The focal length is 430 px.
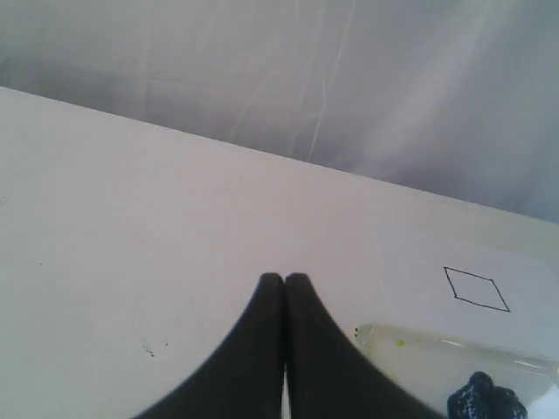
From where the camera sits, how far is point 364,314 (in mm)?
480

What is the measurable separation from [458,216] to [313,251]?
0.353m

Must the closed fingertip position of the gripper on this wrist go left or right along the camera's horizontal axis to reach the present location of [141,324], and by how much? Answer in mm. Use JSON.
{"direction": "left", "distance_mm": 125}

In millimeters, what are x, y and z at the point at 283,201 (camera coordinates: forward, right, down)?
(643, 7, 17)

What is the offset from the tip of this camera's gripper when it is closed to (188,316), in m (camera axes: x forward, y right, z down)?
(0.292, -0.088, 0.089)

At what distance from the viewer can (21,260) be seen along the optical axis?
416 millimetres

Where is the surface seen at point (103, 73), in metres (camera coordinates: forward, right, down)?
(0.761, -0.308, -0.204)

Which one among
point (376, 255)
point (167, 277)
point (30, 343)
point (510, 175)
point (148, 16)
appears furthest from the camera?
point (510, 175)

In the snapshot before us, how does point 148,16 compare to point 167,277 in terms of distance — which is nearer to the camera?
point 167,277

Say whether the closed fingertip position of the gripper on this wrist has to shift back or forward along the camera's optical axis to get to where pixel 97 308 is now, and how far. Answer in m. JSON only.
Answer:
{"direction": "forward", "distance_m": 0.273}

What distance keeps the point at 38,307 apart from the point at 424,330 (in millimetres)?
390

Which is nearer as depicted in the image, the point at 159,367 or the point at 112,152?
the point at 159,367

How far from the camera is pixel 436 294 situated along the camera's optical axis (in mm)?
551

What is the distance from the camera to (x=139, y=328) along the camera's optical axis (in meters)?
0.387

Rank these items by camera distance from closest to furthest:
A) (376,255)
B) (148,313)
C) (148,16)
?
1. (148,313)
2. (376,255)
3. (148,16)

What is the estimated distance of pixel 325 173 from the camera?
0.771 m

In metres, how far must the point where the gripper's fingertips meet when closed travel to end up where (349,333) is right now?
0.357

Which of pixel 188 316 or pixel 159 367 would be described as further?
pixel 188 316

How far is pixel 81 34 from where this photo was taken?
729mm

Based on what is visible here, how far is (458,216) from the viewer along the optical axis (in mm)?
770

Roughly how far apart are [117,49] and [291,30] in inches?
11.74

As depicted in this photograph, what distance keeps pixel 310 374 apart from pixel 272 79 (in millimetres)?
728

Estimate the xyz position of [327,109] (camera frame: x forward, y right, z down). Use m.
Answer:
(0.788, 0.090, -0.147)

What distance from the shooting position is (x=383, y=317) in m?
0.486

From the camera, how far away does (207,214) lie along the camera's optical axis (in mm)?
563

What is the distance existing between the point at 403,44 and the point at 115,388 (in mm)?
649

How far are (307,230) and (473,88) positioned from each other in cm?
41.6
